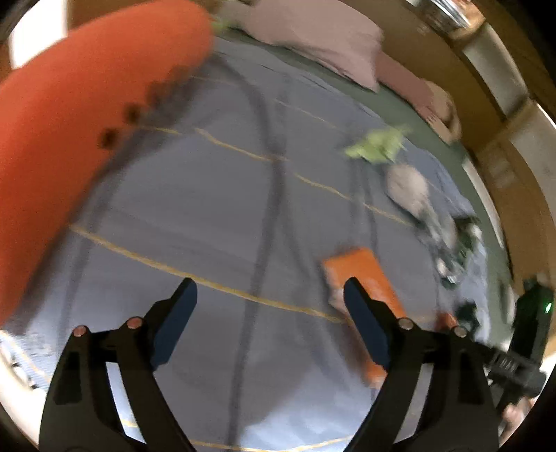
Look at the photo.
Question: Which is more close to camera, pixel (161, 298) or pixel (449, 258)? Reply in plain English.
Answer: Of pixel (449, 258) and pixel (161, 298), the one nearer the lens is pixel (161, 298).

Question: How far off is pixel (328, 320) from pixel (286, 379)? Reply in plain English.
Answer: Measured in 3D, the distance from pixel (286, 379) to pixel (328, 320) is 2.8 inches.

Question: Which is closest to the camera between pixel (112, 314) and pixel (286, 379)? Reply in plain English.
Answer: Of pixel (112, 314) and pixel (286, 379), nearest the camera position is pixel (112, 314).

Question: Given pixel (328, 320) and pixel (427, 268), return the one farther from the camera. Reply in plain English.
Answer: Of pixel (328, 320) and pixel (427, 268), the one farther from the camera is pixel (427, 268).

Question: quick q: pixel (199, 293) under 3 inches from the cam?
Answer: no

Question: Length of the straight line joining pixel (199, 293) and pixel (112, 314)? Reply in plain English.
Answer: Pixel (199, 293) and pixel (112, 314) sit about 3.2 inches from each other.

